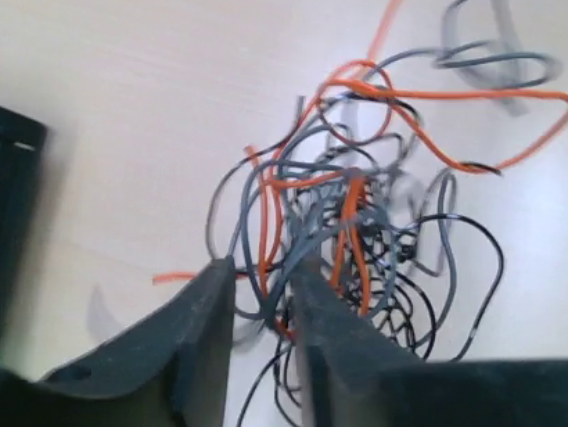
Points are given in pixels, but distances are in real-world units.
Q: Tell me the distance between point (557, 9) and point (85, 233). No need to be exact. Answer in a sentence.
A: distance from point (557, 9) to point (85, 233) is roughly 29 cm
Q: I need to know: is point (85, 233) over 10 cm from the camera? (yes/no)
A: yes
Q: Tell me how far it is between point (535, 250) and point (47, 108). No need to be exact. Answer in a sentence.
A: The direct distance between point (535, 250) and point (47, 108) works out to 28 cm.
